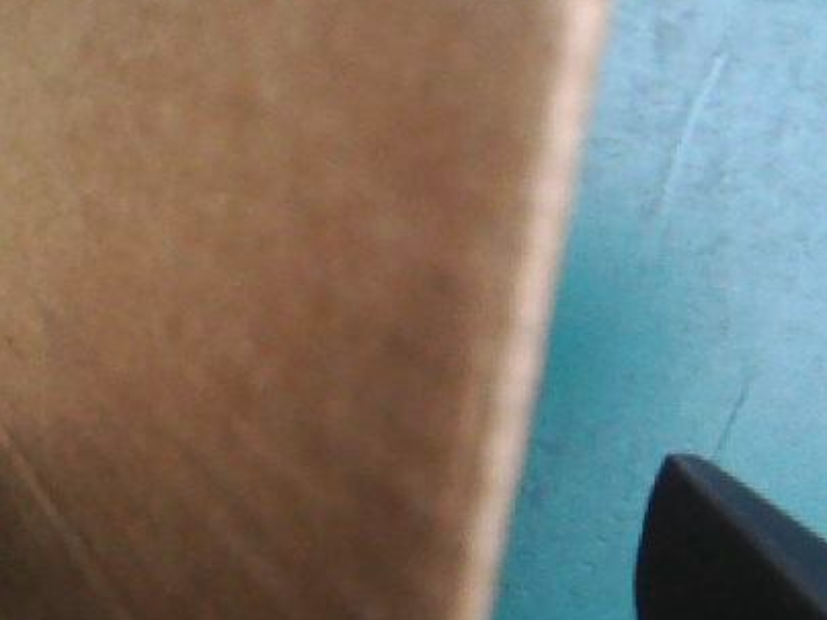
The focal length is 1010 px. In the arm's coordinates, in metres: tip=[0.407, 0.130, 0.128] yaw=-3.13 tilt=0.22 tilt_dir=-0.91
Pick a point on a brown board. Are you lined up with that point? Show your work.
Brown board: at (282, 122)
Going straight down, the gripper lands at: (301, 520)
Gap right in the picture ≈ 0.002 m
Gap up in the picture ≈ 0.050 m
Picture right, in the arm's axes = (cos(yaw), sin(yaw)) = (cos(-3.13), sin(-3.13)) = (-1.000, -0.012)
Picture up, in the arm's axes = (-sin(yaw), cos(yaw)) = (0.012, -1.000)
Move = gap right × picture right + gap up × picture up = 0.002 × (-1.000, -0.012) + 0.050 × (0.012, -1.000) = (-0.001, -0.050) m
New position = tip + move = (0.407, 0.130) + (-0.001, -0.050) = (0.406, 0.080) m
Length of the move = √((-0.001)² + (-0.050)²) = 0.050 m
Lined up (within 0.02 m)? 0.050 ≥ 0.02, so no
